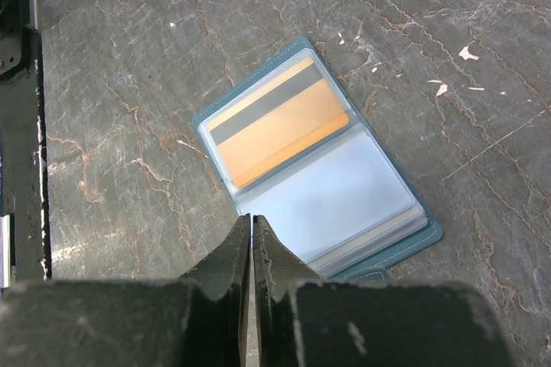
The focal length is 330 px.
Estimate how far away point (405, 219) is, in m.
0.176
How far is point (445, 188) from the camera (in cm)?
18.5
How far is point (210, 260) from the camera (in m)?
0.093
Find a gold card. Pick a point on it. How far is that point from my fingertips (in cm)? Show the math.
Where the fingertips would meet: at (251, 221), depth ≈ 15.0 cm
Gold card: at (291, 112), depth ≈ 21.6 cm
Ahead = object depth - fingertip depth = 21.6 - 15.0 = 6.6 cm
Right of the fingertips ≈ 2.5 cm
Down from the fingertips ≈ -6.4 cm
Total distance = √(ahead² + right² + down²) = √(6.6² + 2.5² + (-6.4)²) = 9.5 cm
